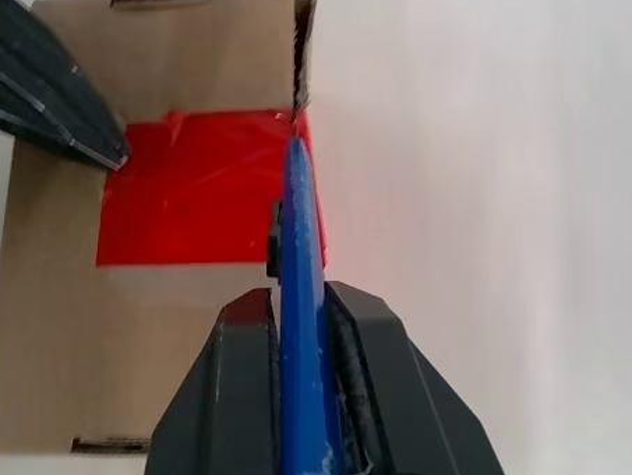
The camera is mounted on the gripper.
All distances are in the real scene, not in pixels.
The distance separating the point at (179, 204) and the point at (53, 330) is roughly 47 mm.
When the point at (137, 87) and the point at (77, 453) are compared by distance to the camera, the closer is the point at (77, 453).
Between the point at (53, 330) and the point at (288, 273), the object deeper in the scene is the point at (53, 330).
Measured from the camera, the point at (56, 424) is 132 mm away.
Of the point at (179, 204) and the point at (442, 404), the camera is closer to the point at (442, 404).
